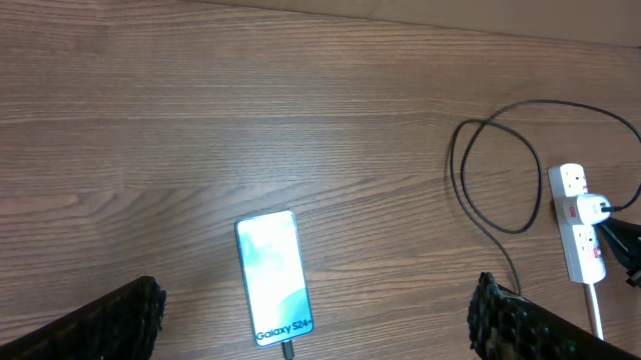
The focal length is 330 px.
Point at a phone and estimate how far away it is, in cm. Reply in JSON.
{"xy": [265, 233], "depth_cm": 41.5}
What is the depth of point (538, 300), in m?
0.541
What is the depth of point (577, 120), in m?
0.632
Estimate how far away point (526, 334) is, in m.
0.074
